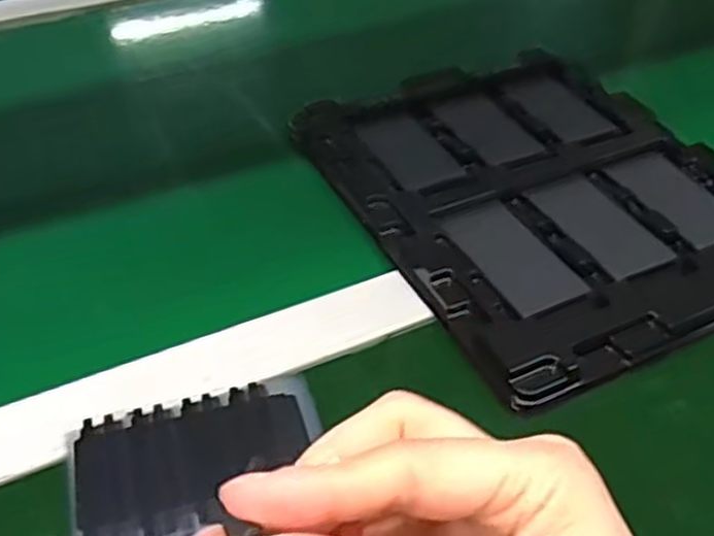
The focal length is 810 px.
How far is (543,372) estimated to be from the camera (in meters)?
0.369

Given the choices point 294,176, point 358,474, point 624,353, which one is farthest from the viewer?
point 294,176

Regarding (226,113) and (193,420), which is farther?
(226,113)

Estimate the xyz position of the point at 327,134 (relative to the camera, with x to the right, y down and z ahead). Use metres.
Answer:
(-0.020, -0.089, 0.539)

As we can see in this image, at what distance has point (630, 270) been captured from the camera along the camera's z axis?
425 millimetres

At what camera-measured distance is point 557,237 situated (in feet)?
1.473

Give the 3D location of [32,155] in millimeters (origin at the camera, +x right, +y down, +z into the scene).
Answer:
(-226, -79, 575)

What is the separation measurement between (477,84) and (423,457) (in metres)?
0.435

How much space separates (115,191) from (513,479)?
43.6 cm

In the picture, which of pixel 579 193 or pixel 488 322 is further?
pixel 579 193

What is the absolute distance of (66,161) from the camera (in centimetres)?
57.0

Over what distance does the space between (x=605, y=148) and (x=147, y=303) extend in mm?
311

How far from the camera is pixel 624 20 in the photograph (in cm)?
125.7

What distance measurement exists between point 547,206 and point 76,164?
0.324 m

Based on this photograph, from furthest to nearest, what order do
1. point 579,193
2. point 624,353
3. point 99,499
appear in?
point 579,193
point 624,353
point 99,499

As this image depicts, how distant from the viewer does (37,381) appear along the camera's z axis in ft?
1.643

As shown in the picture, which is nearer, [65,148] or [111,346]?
[111,346]

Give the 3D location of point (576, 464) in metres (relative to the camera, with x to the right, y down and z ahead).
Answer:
(0.052, 0.047, 0.190)

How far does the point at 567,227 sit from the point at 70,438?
0.282m

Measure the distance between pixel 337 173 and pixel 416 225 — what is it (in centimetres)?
7.5

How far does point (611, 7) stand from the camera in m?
1.237

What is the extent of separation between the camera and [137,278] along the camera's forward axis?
0.525 metres

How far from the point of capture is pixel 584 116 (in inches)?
21.86
